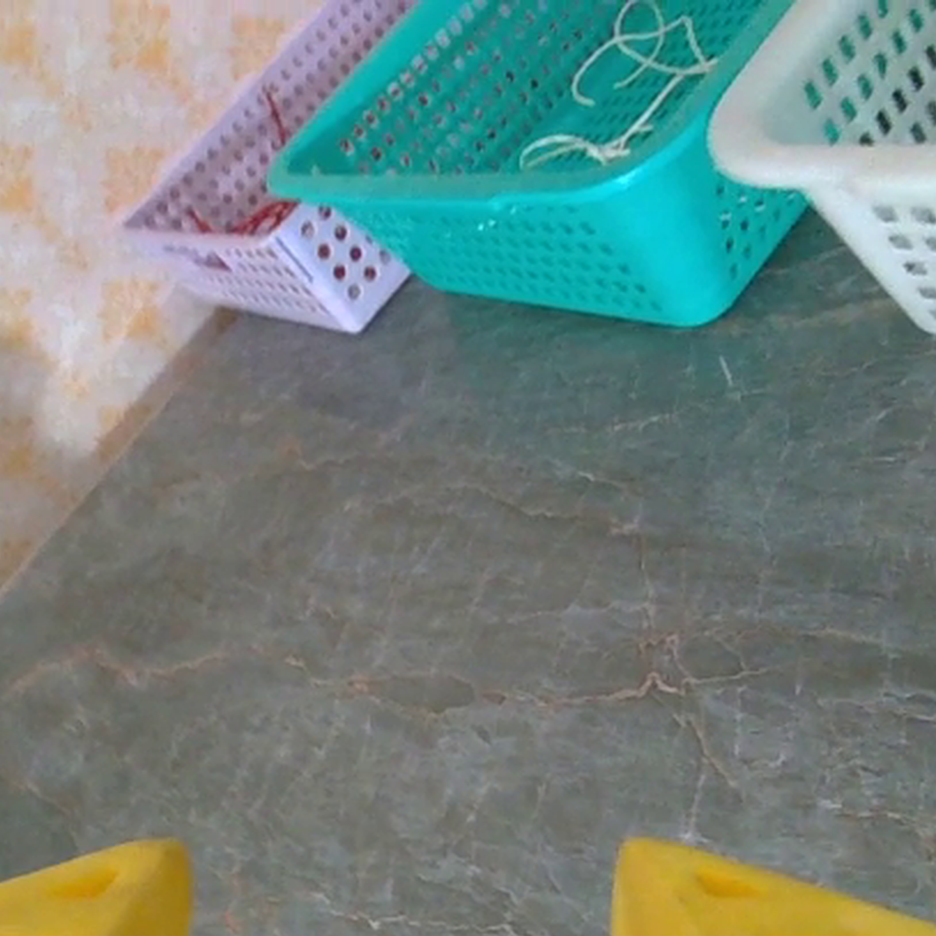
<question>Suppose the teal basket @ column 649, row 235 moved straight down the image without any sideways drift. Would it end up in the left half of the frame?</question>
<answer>no</answer>
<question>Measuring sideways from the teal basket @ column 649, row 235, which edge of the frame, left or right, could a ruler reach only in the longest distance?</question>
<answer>left</answer>
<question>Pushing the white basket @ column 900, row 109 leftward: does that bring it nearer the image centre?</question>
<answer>yes</answer>
